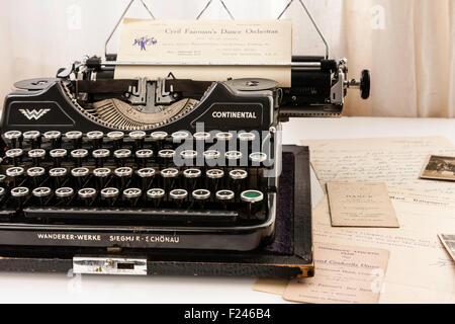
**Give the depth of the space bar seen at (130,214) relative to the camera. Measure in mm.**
748

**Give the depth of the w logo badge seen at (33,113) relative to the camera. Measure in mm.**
841

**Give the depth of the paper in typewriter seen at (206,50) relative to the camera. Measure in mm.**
961

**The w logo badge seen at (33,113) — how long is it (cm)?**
2.7

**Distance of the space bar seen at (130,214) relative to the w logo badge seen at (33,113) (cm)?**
16.8

